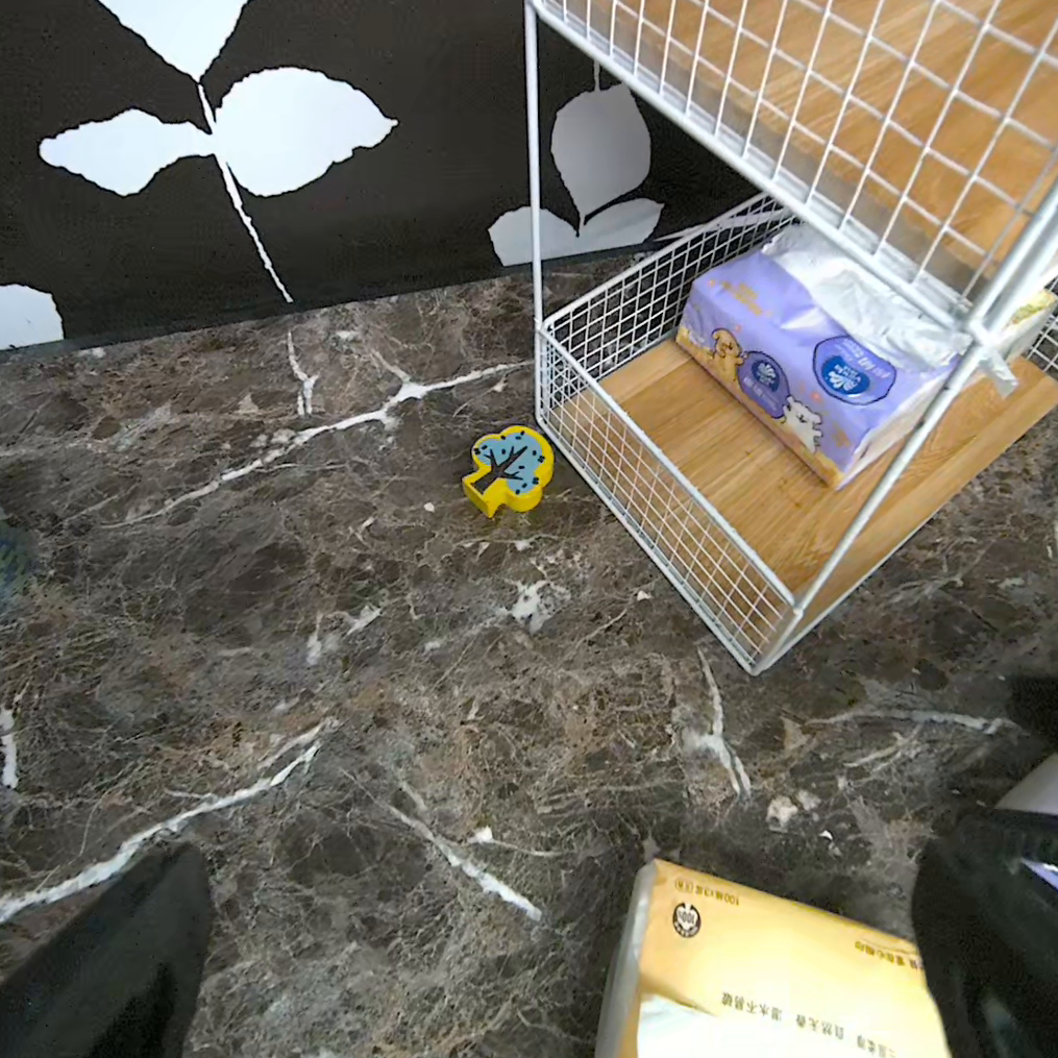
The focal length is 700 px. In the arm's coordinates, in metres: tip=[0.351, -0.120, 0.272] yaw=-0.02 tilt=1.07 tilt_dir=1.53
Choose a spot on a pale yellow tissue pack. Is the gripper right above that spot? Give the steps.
Pale yellow tissue pack: pixel (769, 1019)
Spot straight below the gripper: (553, 963)
Gap right in the picture ≈ 0.077 m
Gap up in the picture ≈ -0.017 m
Picture right, in the arm's axes = (cos(yaw), sin(yaw)) = (cos(-0.02), sin(-0.02)) = (1.000, -0.020)
Picture up, in the arm's axes = (-sin(yaw), cos(yaw)) = (0.020, 1.000)
Move = gap right × picture right + gap up × picture up = 0.077 × (1.000, -0.020) + (-0.017) × (0.020, 1.000) = (0.077, -0.019) m
Target = tip + move = (0.351, -0.120) + (0.077, -0.019) = (0.428, -0.139) m
Length of the move = √(0.077² + (-0.019)²) = 0.079 m
Lined up (within 0.02 m)? 0.079 ≥ 0.02, so no
